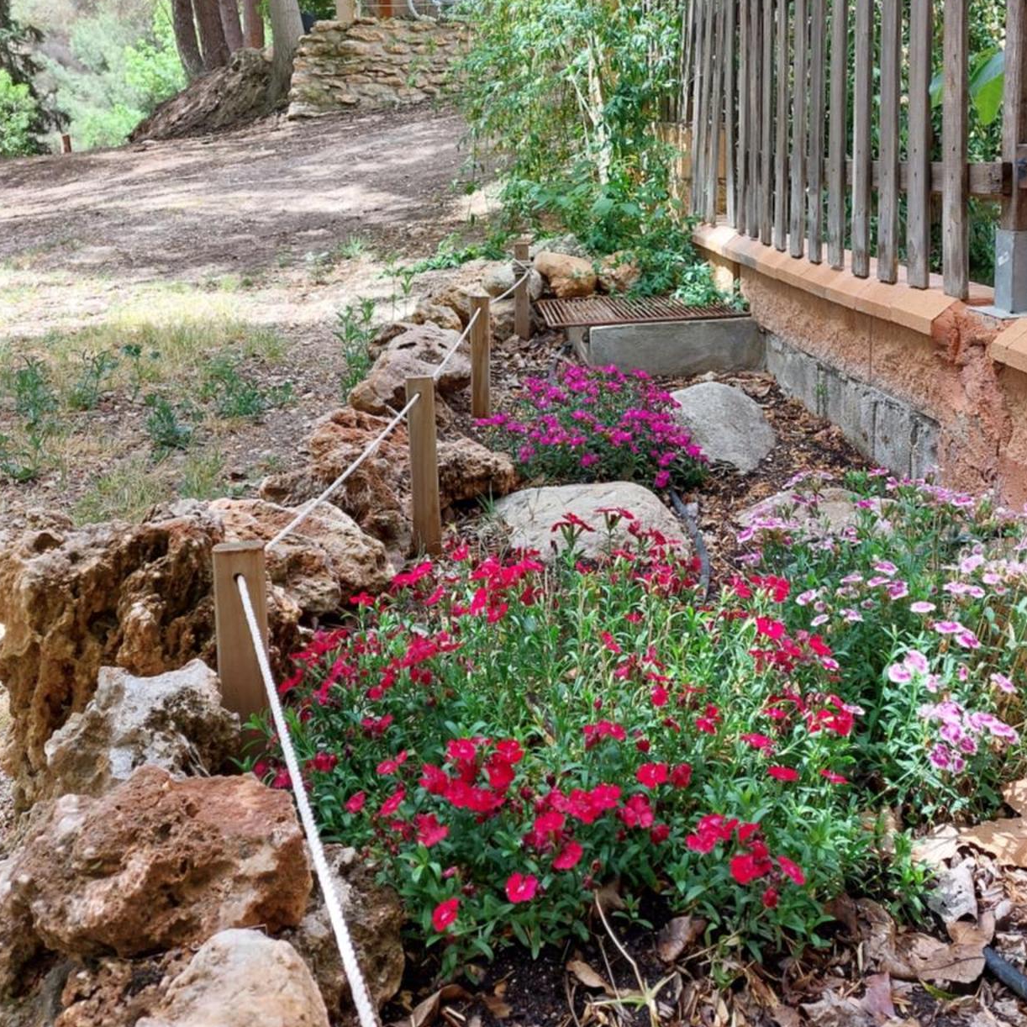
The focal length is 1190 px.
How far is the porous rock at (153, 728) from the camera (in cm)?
192.4
